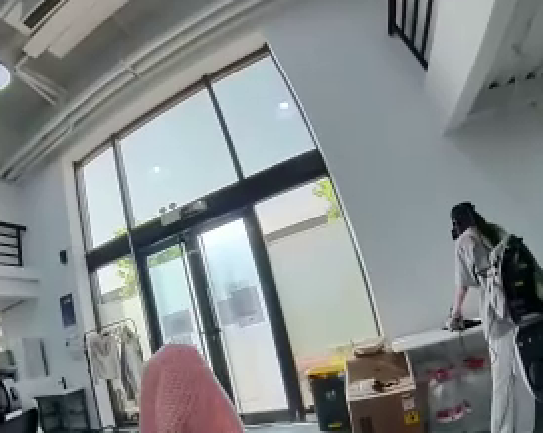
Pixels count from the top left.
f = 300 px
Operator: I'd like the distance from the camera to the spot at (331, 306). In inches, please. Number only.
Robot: 116.1
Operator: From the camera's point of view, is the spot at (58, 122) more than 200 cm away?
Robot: yes
